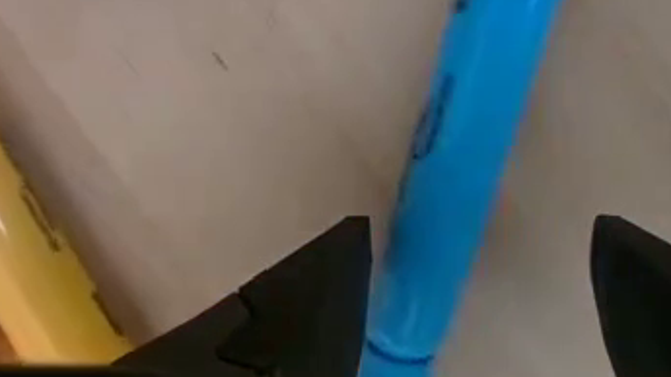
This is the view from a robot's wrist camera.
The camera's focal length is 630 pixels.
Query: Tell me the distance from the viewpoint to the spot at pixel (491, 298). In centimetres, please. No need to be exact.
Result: Roughly 12 centimetres.
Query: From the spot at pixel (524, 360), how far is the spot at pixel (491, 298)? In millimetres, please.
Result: It comes to 14 millimetres.
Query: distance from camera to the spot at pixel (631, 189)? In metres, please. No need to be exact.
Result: 0.11 metres, roughly.
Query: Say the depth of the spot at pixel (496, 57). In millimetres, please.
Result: It's 101 millimetres away.
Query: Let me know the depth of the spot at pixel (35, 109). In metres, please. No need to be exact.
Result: The spot at pixel (35, 109) sits about 0.14 metres away.
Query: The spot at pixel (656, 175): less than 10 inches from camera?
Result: yes
